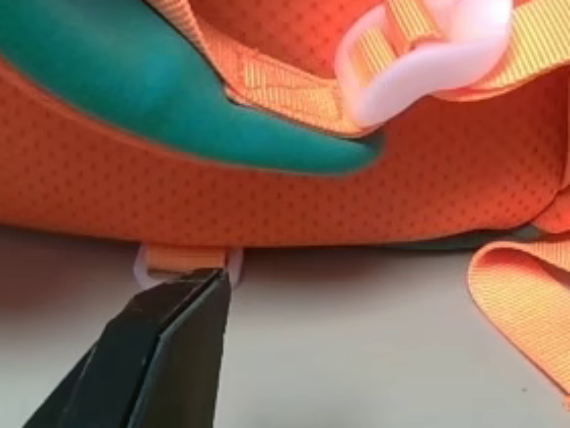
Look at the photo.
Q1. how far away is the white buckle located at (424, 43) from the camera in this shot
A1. approximately 0.149 m

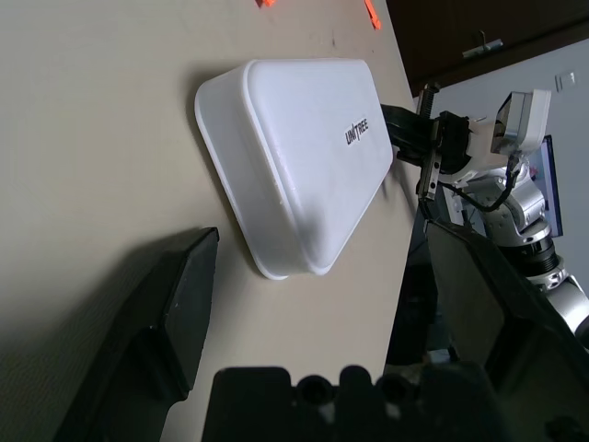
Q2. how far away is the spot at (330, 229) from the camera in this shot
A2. approximately 0.167 m

